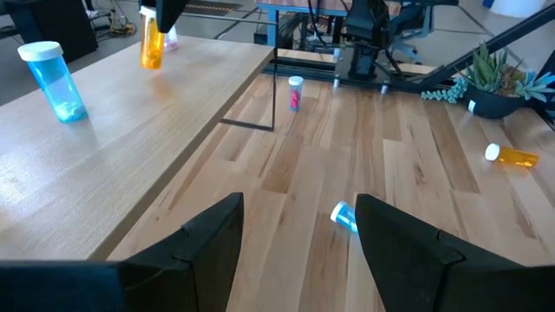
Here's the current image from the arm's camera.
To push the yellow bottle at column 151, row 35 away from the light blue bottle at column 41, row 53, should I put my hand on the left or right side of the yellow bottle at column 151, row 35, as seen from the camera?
left

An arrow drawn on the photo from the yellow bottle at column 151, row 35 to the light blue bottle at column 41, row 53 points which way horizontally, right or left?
left

